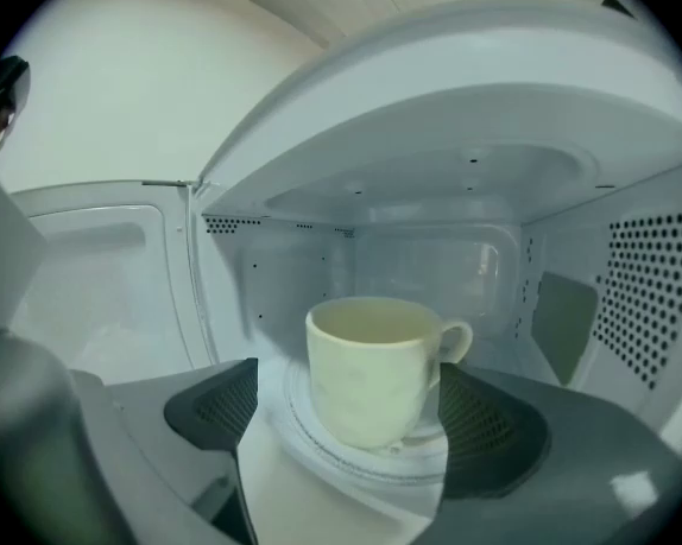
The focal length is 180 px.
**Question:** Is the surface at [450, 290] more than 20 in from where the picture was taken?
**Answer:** No

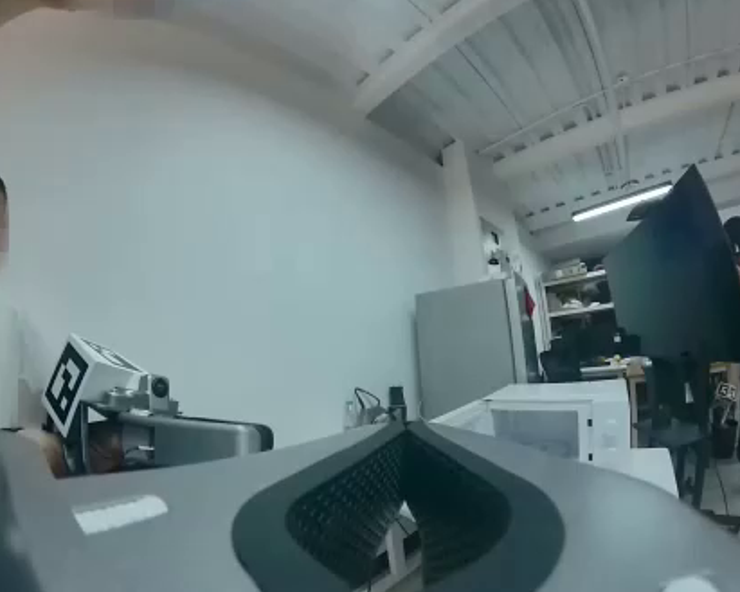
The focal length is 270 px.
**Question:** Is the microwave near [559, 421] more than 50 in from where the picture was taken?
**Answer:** No

